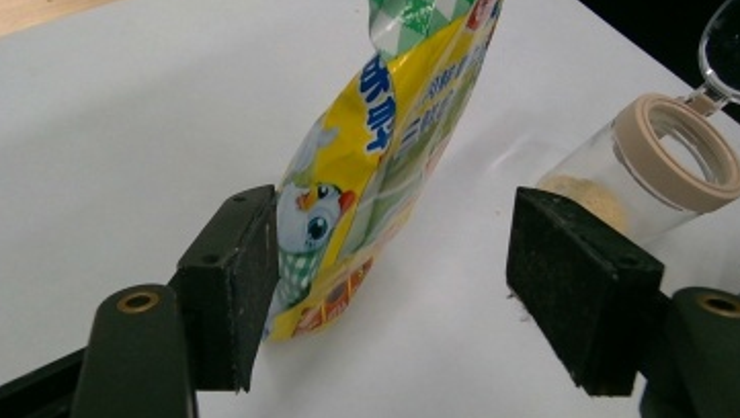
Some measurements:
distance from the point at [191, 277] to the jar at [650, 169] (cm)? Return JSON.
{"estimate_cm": 27.0}
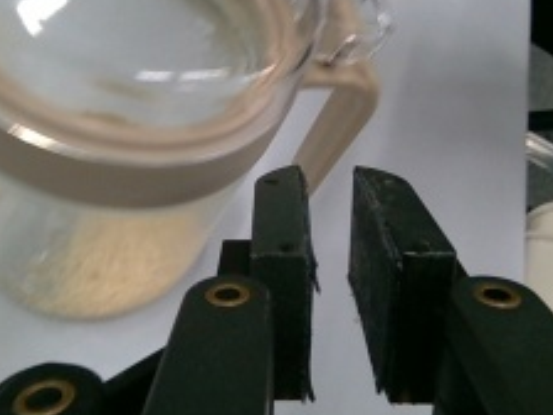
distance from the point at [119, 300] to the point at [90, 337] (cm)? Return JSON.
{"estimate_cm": 1.5}
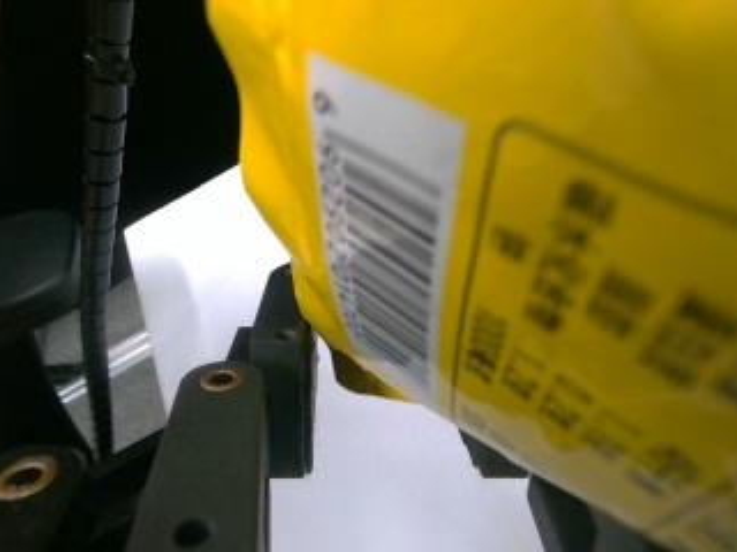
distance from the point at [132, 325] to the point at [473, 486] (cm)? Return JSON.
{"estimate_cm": 117.5}
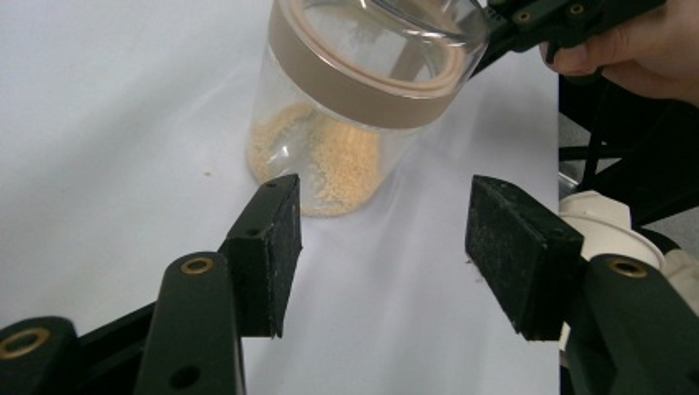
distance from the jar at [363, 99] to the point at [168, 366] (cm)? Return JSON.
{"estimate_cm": 10.7}
